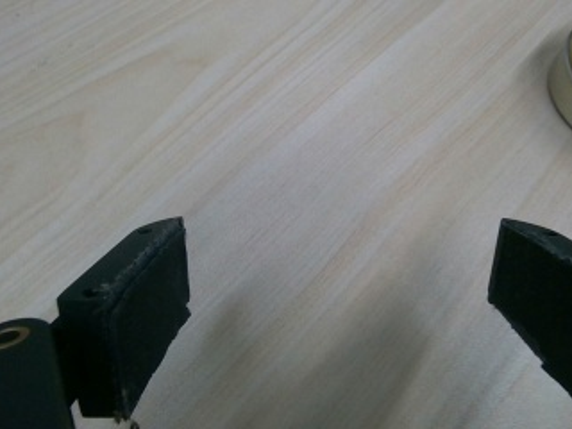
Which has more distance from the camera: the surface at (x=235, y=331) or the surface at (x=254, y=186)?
surface at (x=254, y=186)

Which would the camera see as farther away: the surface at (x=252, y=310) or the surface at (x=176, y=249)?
surface at (x=252, y=310)

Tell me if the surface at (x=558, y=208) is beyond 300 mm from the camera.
no

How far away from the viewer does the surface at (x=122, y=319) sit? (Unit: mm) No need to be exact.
66

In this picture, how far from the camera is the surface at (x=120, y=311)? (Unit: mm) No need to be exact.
66

